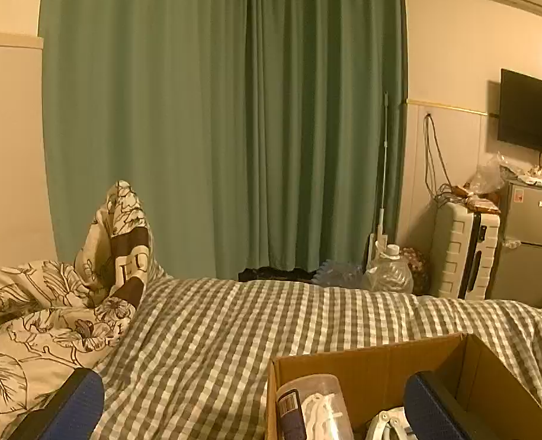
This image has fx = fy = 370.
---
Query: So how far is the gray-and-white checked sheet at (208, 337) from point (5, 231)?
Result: 0.417 m
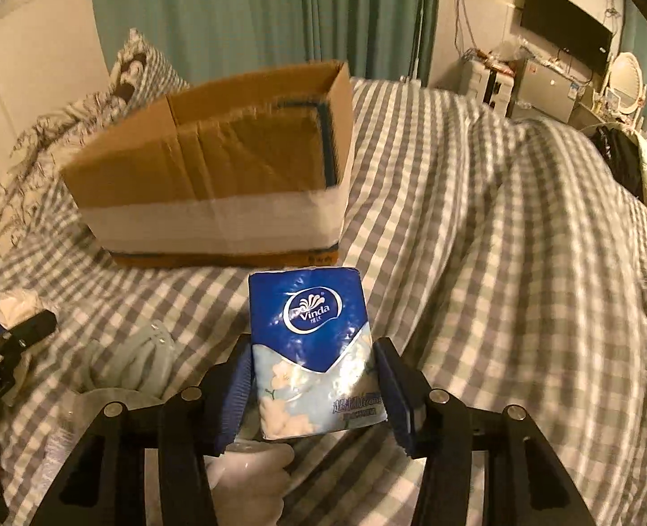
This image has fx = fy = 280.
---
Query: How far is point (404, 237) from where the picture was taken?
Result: 0.225 m
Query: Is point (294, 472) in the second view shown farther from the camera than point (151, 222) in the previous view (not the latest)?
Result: No
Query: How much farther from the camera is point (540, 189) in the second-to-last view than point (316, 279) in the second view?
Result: 1.385 m
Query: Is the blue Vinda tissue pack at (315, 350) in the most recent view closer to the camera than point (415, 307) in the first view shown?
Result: Yes
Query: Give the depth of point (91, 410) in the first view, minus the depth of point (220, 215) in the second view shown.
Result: -0.067 m
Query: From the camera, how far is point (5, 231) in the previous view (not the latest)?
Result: 0.526 m
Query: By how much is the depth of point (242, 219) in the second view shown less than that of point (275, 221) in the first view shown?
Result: 2.164 m
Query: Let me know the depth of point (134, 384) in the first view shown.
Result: 0.375 m
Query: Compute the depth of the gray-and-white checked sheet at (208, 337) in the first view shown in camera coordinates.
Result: 0.501 m
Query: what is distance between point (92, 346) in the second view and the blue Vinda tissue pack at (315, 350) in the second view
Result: 0.174 m
